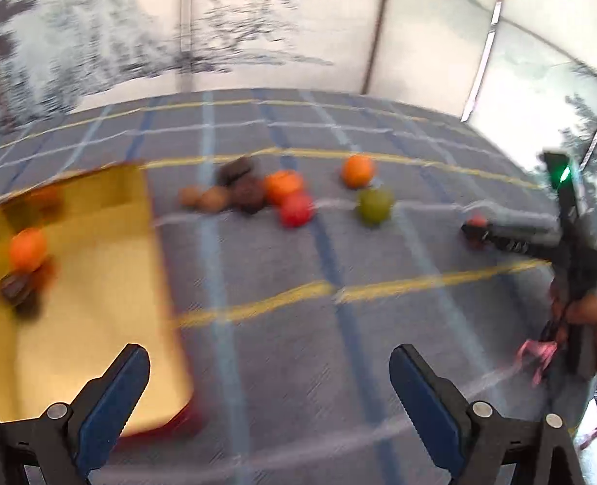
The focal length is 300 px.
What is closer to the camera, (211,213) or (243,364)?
(243,364)

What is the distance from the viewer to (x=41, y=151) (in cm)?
34.1

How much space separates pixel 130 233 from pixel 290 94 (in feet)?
1.552

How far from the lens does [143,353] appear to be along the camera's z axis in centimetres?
8.9

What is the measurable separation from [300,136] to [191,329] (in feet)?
1.080

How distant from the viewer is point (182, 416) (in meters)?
0.118

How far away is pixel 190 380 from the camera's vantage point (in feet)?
0.548

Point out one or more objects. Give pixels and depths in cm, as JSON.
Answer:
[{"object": "plaid tablecloth", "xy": [296, 272], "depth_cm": 24.3}, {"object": "gold tray", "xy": [88, 320], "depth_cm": 18.0}, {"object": "green apple", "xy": [374, 206], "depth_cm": 28.4}, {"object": "dark fruit", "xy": [16, 287], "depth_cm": 15.7}]

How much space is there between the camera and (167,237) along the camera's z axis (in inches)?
9.84

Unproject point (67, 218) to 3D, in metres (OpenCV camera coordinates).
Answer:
(-0.235, -0.030, 0.240)

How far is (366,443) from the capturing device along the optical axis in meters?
0.154

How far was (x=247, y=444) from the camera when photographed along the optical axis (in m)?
0.142

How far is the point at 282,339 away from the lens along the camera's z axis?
196 mm

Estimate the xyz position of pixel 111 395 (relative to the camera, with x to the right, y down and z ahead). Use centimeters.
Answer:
(-5.3, 4.4, 6.6)

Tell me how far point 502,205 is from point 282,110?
16.06 inches

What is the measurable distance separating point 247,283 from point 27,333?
0.192m

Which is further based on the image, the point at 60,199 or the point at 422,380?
the point at 60,199

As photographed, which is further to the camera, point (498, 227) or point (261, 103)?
point (261, 103)
